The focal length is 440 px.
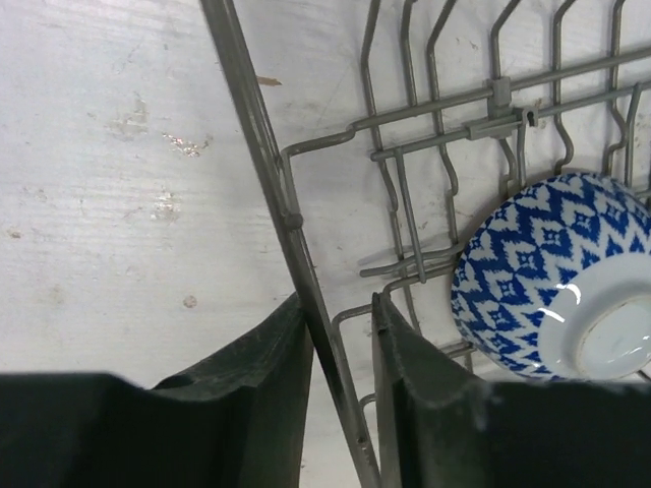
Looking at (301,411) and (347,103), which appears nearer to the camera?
(301,411)

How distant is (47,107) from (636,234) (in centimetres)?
24.5

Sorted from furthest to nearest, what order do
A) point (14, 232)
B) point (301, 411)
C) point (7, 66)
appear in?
point (14, 232), point (7, 66), point (301, 411)

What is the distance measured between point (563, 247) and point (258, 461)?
159mm

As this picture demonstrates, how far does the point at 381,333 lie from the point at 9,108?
168mm

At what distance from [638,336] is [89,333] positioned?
256 millimetres

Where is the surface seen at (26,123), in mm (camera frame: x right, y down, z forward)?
(-115, -47, 179)

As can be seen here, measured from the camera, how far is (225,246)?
210 mm

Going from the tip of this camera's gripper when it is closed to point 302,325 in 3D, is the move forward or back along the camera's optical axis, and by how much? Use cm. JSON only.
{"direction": "back", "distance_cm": 2.9}

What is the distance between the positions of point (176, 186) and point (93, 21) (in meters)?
0.067

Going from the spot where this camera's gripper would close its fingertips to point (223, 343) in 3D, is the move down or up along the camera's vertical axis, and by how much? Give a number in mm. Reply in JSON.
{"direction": "down", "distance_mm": 33}

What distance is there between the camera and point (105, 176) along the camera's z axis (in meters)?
0.190

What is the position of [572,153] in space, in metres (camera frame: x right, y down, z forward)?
(0.119, -0.044, 0.204)

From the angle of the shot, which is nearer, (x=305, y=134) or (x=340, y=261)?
(x=305, y=134)

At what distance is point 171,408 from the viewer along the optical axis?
0.141 ft

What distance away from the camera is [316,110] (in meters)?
0.189

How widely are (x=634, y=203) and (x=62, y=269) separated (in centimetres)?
26.1

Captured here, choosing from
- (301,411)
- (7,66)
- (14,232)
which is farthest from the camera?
(14,232)

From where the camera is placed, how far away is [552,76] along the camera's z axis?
0.190 m

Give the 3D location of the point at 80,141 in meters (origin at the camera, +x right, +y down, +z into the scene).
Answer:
(-0.098, -0.041, 0.184)

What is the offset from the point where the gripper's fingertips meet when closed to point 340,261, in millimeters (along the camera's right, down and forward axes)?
(1, -10, 72)

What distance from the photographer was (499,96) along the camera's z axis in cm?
19.1

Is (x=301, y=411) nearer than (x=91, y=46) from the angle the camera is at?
Yes

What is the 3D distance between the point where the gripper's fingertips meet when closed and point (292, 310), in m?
0.032

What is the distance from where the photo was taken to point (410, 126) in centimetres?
19.7

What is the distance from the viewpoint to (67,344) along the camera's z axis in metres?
0.221

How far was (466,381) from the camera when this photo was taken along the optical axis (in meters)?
0.073
